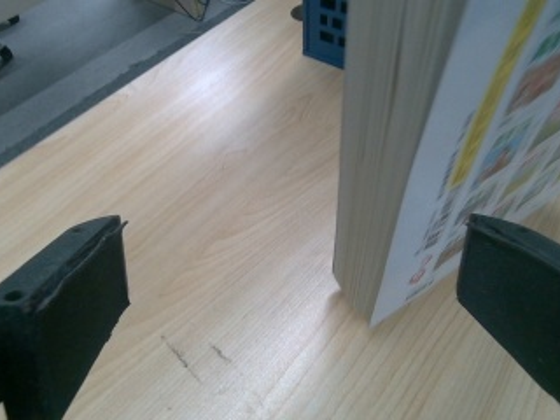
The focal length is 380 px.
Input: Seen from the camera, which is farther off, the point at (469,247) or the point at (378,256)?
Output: The point at (378,256)
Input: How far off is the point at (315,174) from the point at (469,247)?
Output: 25.9 cm
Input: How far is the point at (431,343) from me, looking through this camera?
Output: 25.0 cm
